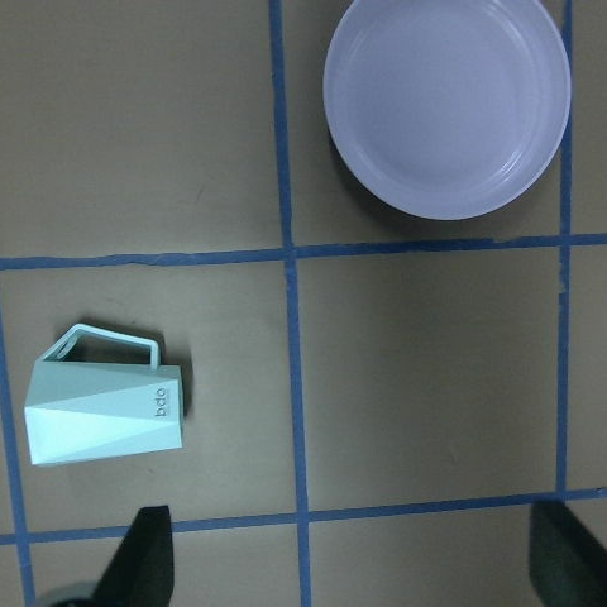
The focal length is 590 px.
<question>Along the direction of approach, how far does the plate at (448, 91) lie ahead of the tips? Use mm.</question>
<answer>350 mm</answer>
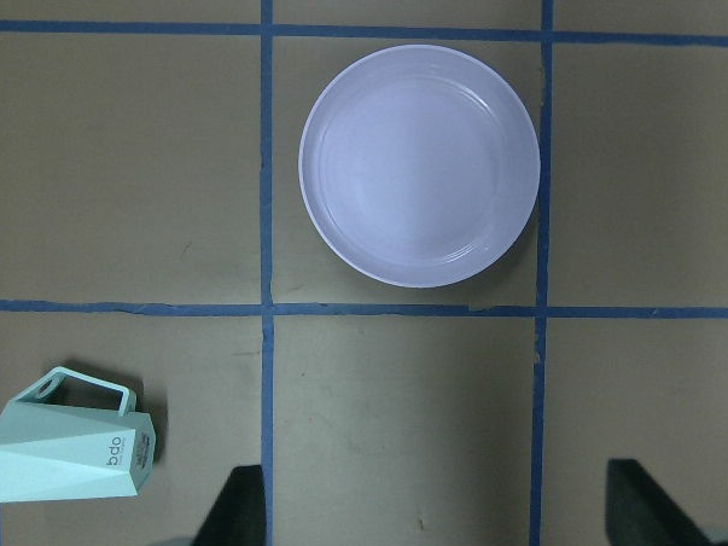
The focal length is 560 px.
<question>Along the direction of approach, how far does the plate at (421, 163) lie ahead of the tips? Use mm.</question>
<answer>343 mm</answer>
